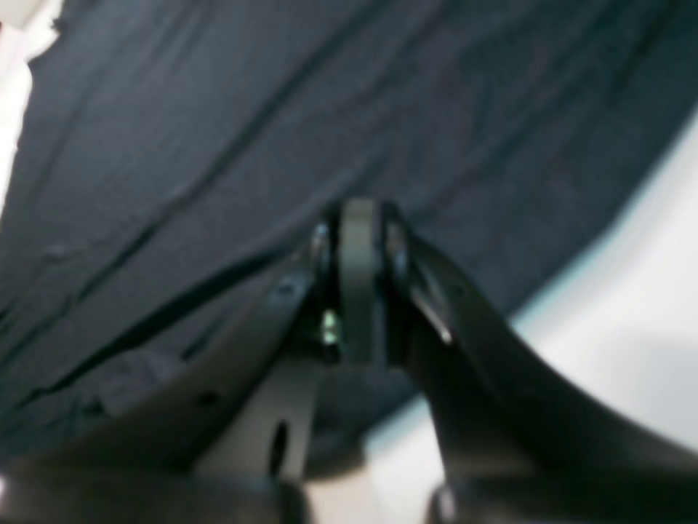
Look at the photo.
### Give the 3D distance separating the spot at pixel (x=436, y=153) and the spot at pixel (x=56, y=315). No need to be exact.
I get 0.35 m.

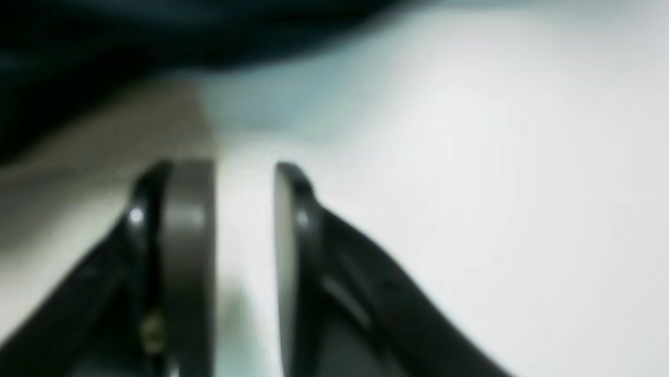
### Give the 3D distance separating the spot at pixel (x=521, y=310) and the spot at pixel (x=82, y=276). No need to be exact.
I get 0.11 m.

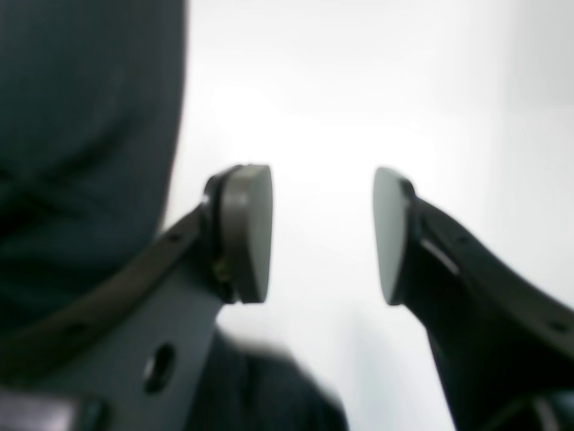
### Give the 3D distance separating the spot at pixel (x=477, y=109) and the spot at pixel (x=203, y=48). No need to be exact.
I get 0.19 m.

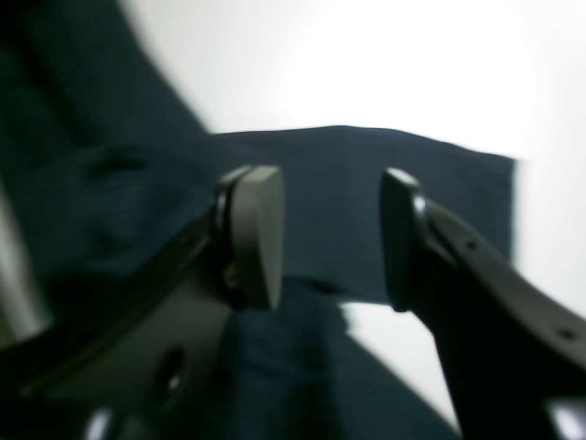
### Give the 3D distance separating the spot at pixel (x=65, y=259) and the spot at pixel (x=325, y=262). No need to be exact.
I get 0.15 m.

